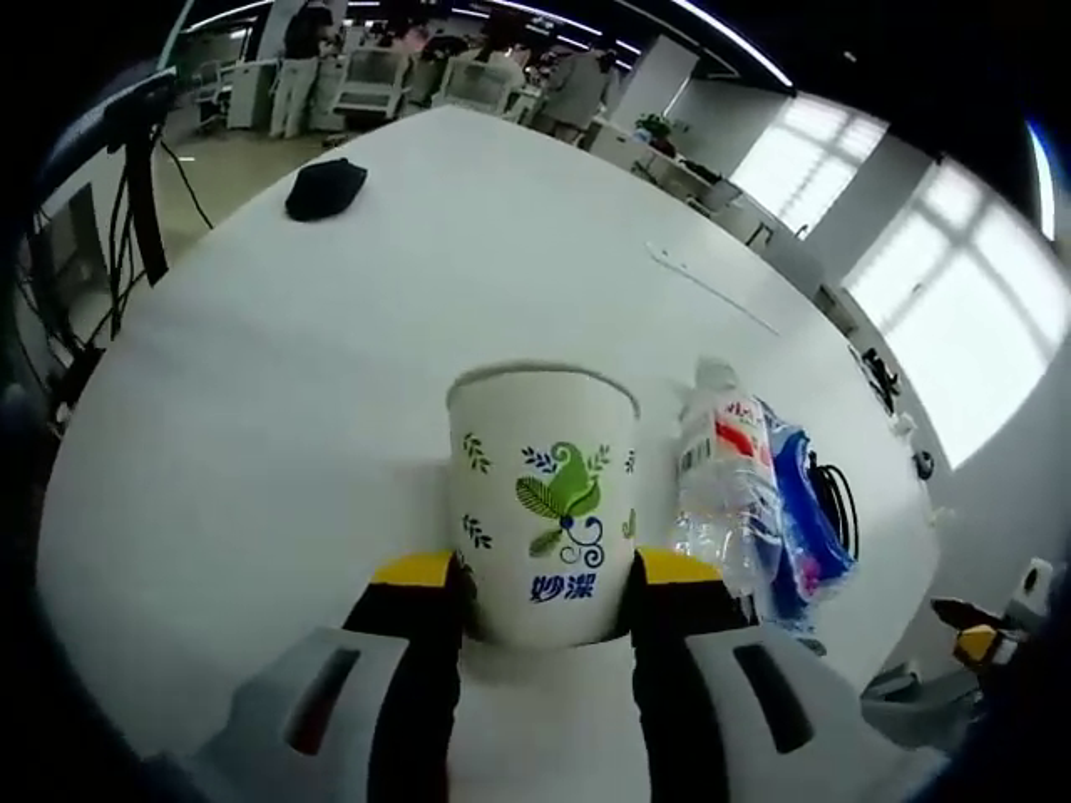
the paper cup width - 56 millimetres
